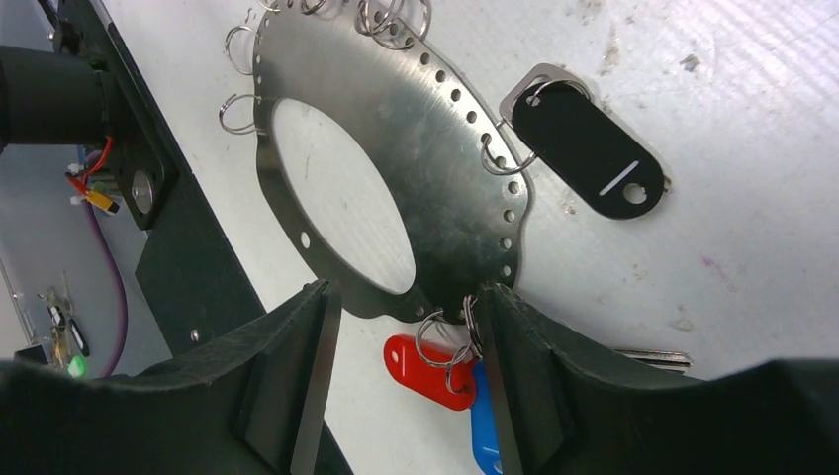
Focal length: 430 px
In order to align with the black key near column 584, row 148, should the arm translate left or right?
Right.

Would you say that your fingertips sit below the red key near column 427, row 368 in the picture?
No.

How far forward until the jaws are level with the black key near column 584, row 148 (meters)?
0.016 m.

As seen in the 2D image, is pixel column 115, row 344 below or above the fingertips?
Below.

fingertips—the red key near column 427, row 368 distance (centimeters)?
4.2 cm.

